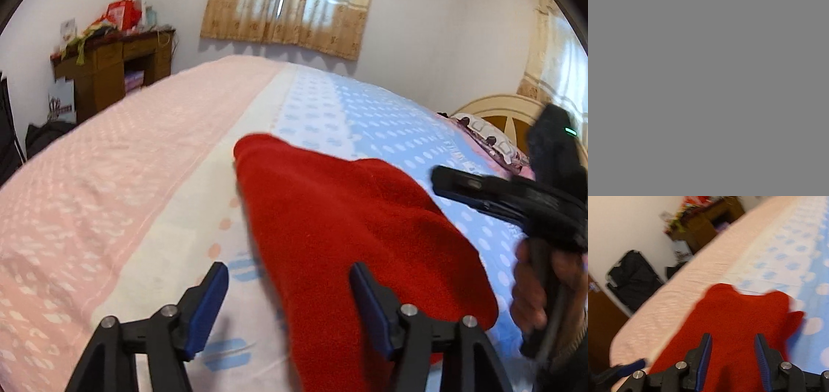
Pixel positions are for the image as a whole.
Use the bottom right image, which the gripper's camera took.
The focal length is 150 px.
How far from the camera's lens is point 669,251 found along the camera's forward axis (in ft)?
6.67

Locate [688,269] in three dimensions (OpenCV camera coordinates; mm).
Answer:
(-85, -97, 594)

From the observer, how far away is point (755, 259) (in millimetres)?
378

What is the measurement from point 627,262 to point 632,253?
4.97 inches

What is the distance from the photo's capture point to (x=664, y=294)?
21.45 inches

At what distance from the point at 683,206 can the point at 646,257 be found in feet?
3.15

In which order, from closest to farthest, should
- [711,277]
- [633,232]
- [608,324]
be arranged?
[711,277] → [608,324] → [633,232]

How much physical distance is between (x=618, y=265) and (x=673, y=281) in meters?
1.42

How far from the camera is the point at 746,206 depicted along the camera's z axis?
6.697 feet

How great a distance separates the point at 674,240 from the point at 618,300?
43.90 inches

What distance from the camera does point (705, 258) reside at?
0.59 meters

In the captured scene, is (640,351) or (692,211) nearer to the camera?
(640,351)

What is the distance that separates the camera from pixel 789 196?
2.643 feet

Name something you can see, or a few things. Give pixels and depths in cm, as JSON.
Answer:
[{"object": "black bag", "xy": [635, 276], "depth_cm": 164.4}]

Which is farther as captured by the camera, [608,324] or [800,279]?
[608,324]

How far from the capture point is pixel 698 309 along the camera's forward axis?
0.892 feet

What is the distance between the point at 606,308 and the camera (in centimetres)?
145.5

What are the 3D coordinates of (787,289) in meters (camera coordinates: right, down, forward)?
(0.141, -0.010, 0.238)
